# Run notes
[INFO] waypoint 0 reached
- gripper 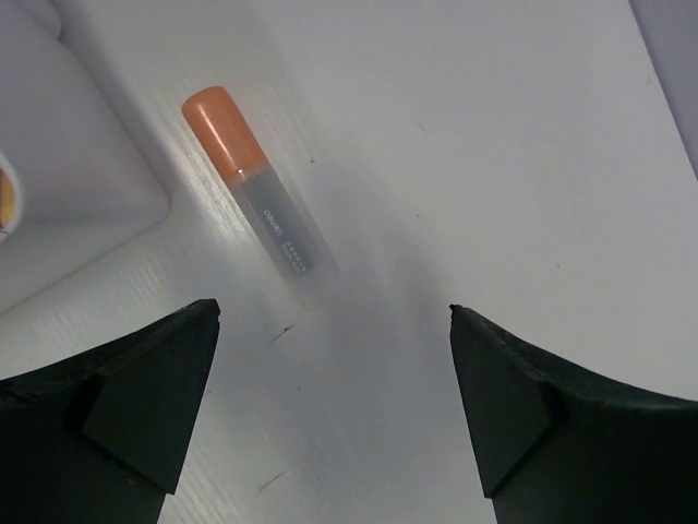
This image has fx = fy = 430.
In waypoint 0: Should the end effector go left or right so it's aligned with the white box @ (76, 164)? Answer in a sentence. For alignment with the white box @ (76, 164), the direction of travel is left.
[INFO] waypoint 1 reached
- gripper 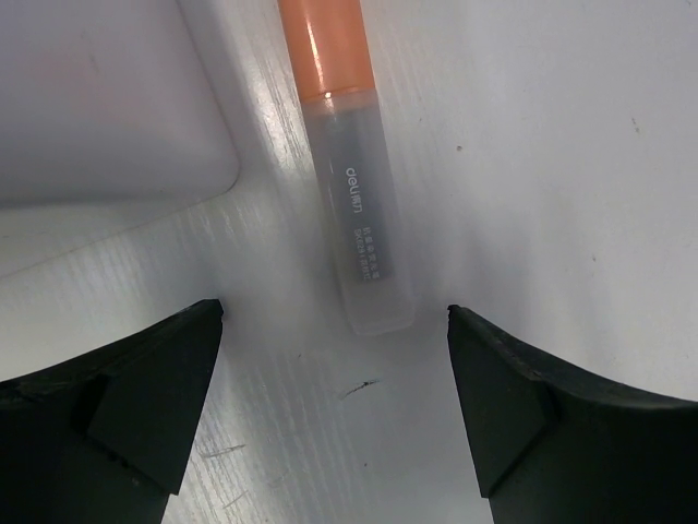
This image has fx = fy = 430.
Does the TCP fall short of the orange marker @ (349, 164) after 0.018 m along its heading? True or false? True
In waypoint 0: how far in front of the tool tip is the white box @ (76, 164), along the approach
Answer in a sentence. Depth-wise, along the approach, the white box @ (76, 164) lies in front of the fingers by 0.032 m.
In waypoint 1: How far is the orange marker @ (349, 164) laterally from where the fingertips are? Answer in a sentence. Laterally, the orange marker @ (349, 164) lies away from the gripper tips by 0.006 m right.
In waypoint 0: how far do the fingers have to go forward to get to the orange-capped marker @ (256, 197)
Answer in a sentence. The forward distance from the fingertips along the approach axis to the orange-capped marker @ (256, 197) is 0.087 m.
